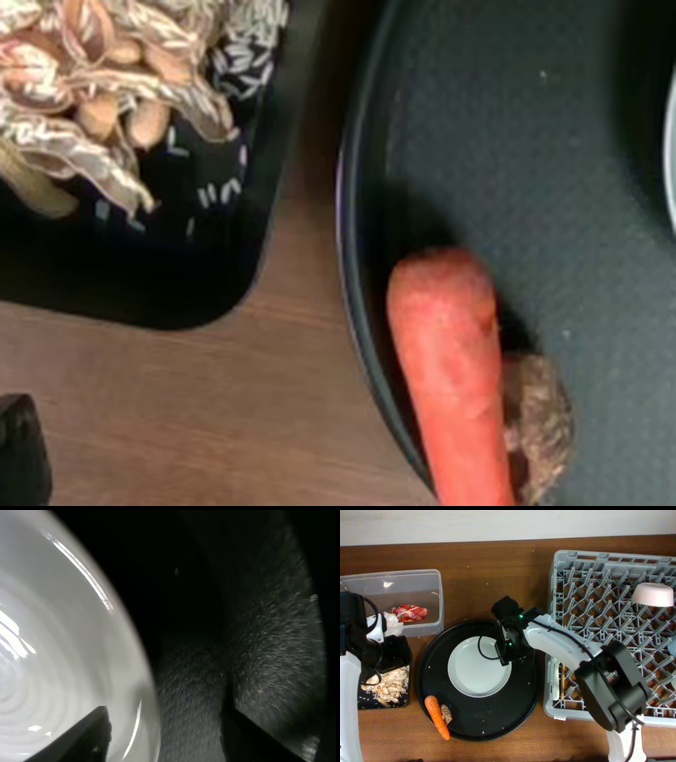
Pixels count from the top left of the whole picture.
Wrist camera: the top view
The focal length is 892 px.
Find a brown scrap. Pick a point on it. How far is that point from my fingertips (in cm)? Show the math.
Where the fingertips would meet: at (401, 438), depth ≈ 9.5 cm
Brown scrap: at (542, 427), depth ≈ 28.2 cm
Ahead = object depth − fingertip depth = 28.2 − 9.5 = 18.7 cm
Right of the fingertips ≈ 4.3 cm
Down from the fingertips ≈ 6.3 cm
Straight-line distance = √(ahead² + right² + down²) = √(18.7² + 4.3² + 6.3²) = 20.2 cm
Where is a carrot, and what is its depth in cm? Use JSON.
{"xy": [459, 425], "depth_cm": 26.9}
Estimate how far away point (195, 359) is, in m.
0.299
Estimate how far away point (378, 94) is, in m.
0.264
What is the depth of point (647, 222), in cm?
29.8
